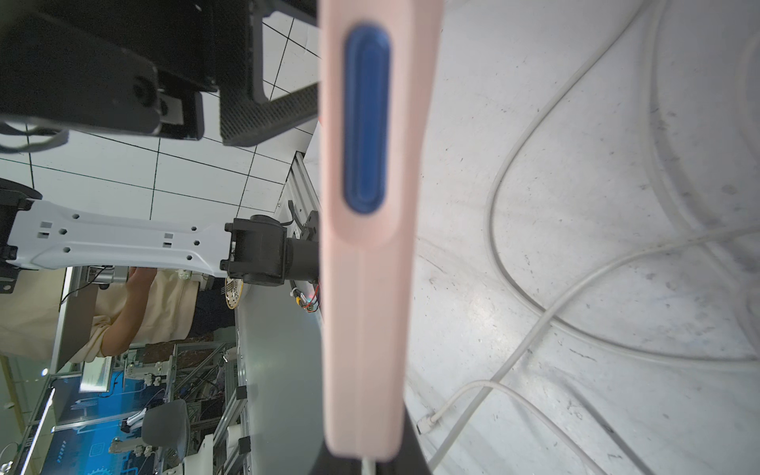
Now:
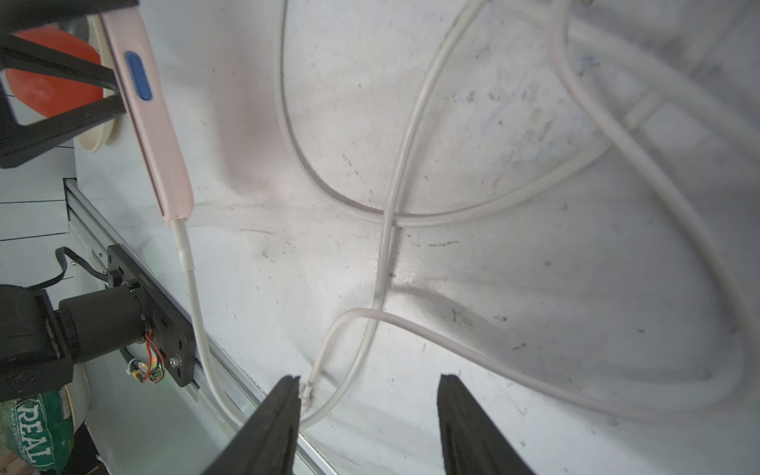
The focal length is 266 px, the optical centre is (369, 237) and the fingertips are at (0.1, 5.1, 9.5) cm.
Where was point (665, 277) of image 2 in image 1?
out of view
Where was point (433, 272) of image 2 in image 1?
[565, 368]
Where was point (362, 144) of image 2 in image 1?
[545, 257]
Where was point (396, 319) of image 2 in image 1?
[519, 380]
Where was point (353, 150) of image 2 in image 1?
[535, 256]
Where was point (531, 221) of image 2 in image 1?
[664, 381]
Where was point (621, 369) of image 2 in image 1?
out of view
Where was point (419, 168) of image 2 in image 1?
[584, 296]
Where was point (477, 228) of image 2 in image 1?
[615, 360]
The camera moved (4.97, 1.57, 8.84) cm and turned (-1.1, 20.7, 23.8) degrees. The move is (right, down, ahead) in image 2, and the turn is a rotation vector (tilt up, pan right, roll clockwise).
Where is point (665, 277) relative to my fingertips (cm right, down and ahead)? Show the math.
Same point in image 1: out of view, so can't triangulate
Depth ≈ 8.3 cm
Right of the camera = (x - centre x) · depth / focal length = (665 - 369) · 8.3 / 266 = 9.2 cm
Down from the camera = (y - centre y) · depth / focal length = (277 - 237) · 8.3 / 266 = 1.2 cm
From the fingertips = (right, down, depth) - fingertips = (9.2, 1.2, 8.3) - (0.1, 5.1, 9.5) = (9.1, -3.9, -1.2) cm
Between the fingers? no
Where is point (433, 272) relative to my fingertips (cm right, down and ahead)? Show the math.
Same point in image 1: (565, 368)
Lens distortion: small, but non-square pixels can throw off triangulation
Depth ≈ 12.4 cm
Right of the camera = (x - centre x) · depth / focal length = (433 - 369) · 12.4 / 266 = 3.0 cm
Down from the camera = (y - centre y) · depth / focal length = (272 - 237) · 12.4 / 266 = 1.6 cm
From the fingertips = (right, down, depth) - fingertips = (3.0, 1.6, 12.4) - (0.1, 5.1, 9.5) = (2.9, -3.5, 2.9) cm
Between the fingers? no
